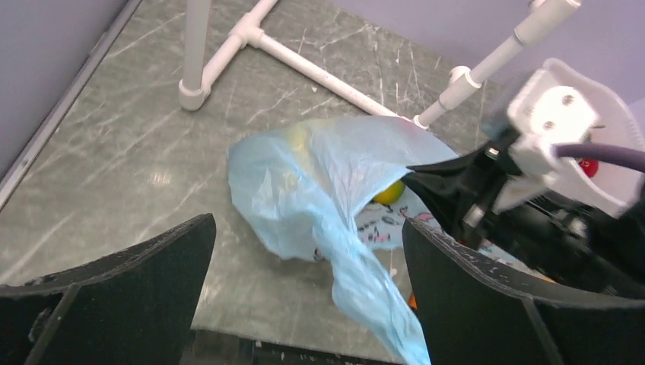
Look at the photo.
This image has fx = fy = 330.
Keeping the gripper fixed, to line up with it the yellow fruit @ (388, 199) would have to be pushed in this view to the left.
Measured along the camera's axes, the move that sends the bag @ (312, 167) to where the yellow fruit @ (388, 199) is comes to 8.2 cm right, 3.5 cm down and 0.7 cm back.
